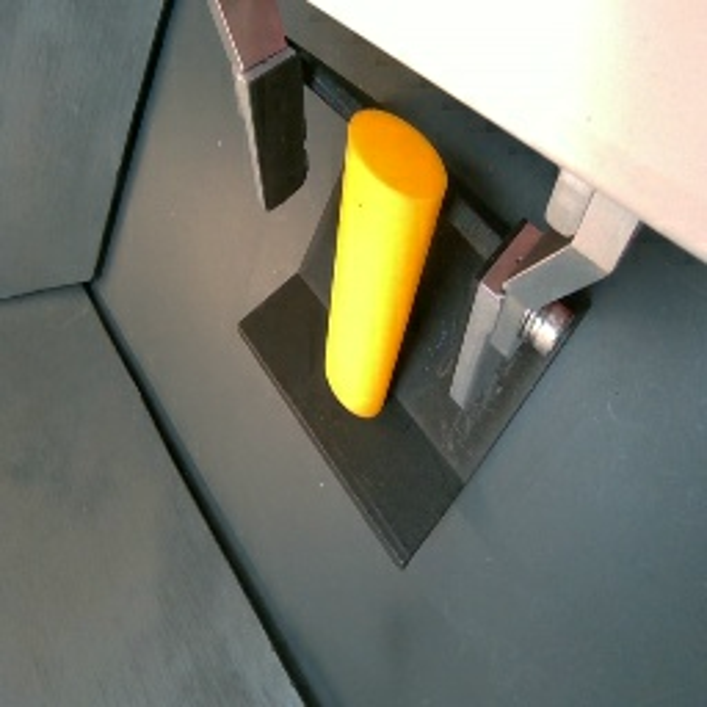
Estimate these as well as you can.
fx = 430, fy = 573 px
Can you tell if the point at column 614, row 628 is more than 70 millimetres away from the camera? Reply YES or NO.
YES
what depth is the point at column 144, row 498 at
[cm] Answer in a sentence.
From the lens, the point at column 144, row 498 is about 29.9 centimetres away.
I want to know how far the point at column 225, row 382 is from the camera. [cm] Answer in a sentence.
The point at column 225, row 382 appears at a camera distance of 28.4 centimetres.
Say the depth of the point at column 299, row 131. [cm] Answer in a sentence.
Along the camera's viewing axis, the point at column 299, row 131 is 14.9 centimetres out.
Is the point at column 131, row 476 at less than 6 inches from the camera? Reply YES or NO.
NO
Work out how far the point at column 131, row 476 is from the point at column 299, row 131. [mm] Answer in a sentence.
The real-world distance between the point at column 131, row 476 and the point at column 299, row 131 is approximately 241 millimetres.
